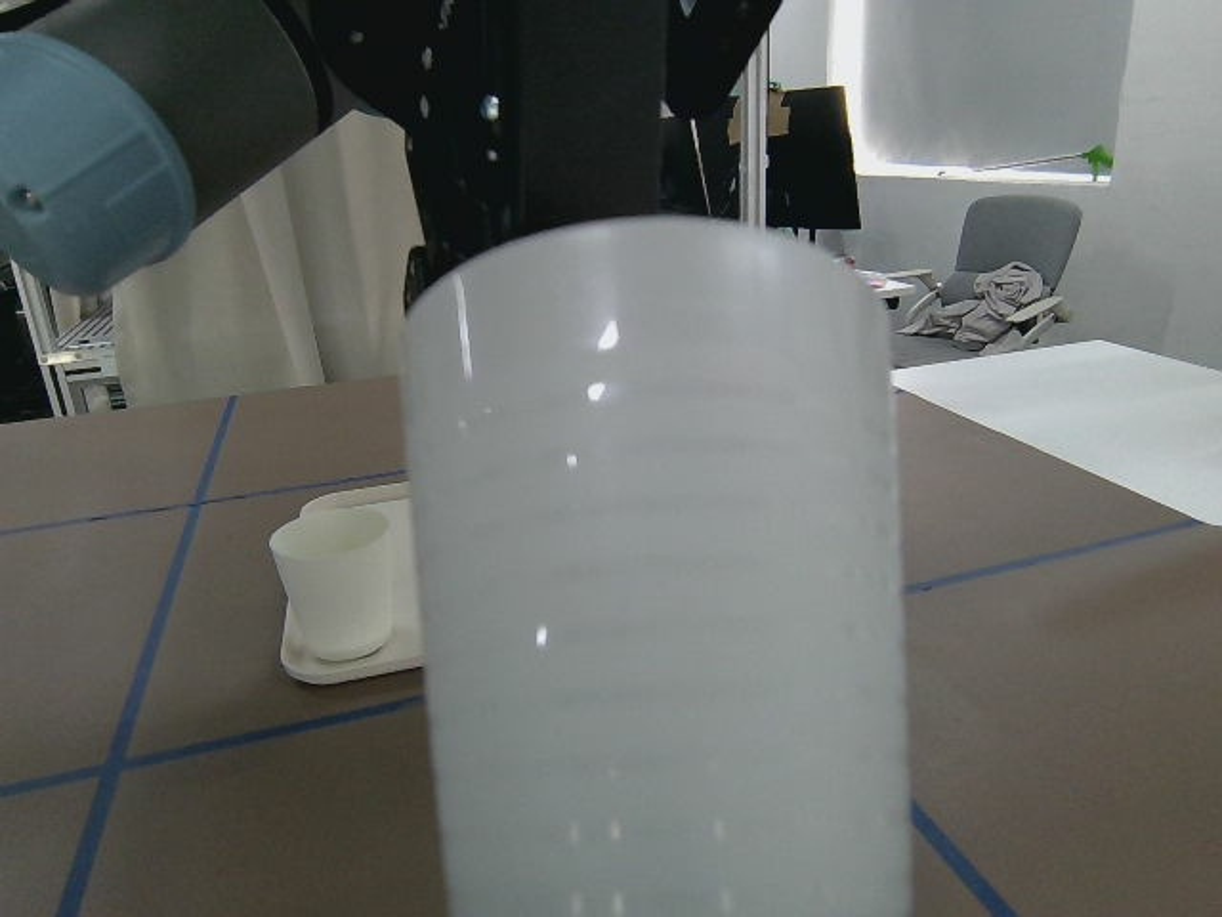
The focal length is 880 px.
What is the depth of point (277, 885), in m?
0.415
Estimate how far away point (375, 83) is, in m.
0.277
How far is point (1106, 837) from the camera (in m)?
0.415
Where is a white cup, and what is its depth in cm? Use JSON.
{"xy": [333, 553], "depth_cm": 59.8}
